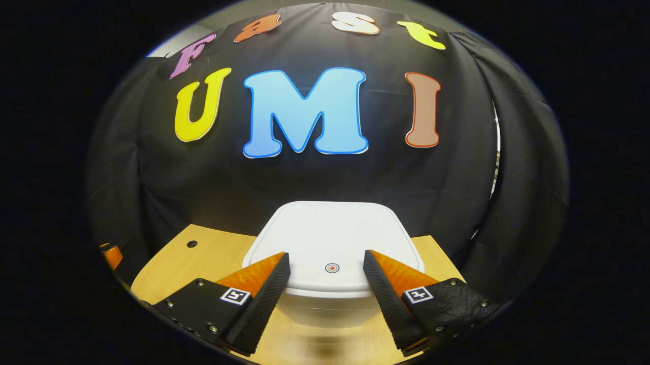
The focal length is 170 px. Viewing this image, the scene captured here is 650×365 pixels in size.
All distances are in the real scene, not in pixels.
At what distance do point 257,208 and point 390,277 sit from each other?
18.94 inches

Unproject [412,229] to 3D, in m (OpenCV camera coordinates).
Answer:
(0.342, 0.193, 0.564)

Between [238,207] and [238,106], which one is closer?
[238,106]

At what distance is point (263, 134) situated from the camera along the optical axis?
0.389m

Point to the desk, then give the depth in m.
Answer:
(203, 253), 0.400 m

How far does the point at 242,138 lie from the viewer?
397mm

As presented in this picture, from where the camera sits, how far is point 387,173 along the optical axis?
463 millimetres

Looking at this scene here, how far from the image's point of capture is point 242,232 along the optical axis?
543 mm

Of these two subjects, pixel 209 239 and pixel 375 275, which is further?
pixel 209 239

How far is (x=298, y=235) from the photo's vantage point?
7.97 inches

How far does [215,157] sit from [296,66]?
15.77 inches

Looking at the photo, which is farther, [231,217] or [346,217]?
[231,217]

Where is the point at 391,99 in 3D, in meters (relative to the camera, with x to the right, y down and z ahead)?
(0.185, -0.284, 0.370)

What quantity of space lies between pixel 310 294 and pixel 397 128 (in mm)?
473

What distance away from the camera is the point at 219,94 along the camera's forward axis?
343mm

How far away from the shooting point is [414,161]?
0.455 metres

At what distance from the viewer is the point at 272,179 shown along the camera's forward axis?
450 mm

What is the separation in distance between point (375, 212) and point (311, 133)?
0.269 m
